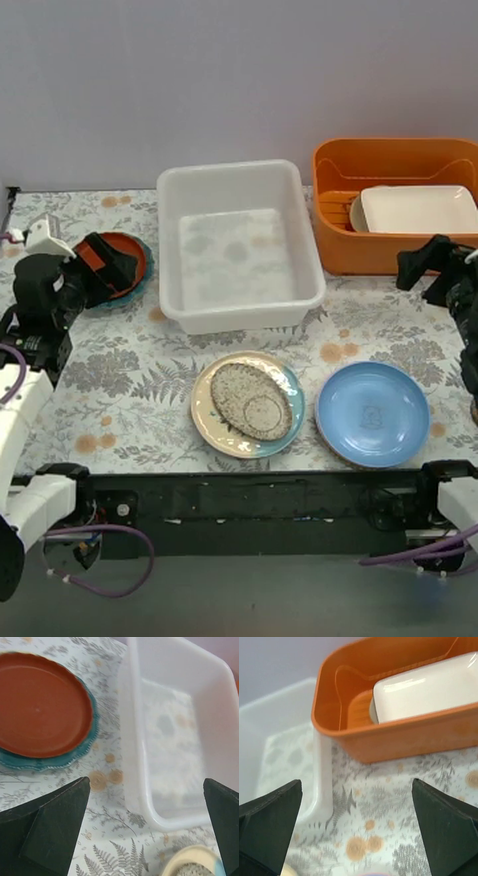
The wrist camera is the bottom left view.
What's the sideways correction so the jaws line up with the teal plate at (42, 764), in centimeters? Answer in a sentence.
The off-center distance of the teal plate at (42, 764) from the gripper centerline is 15.8 centimeters left.
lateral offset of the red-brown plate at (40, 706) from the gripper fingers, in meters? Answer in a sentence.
Measured left/right from the fingertips, the red-brown plate at (40, 706) sits 0.178 meters left.
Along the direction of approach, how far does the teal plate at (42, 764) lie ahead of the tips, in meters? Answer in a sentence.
Along where the gripper points, the separation between its tips and the teal plate at (42, 764) is 0.097 meters.
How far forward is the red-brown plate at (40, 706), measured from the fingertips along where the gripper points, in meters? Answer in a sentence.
Looking down the gripper's axis, the fingertips are behind the red-brown plate at (40, 706) by 0.187 meters.
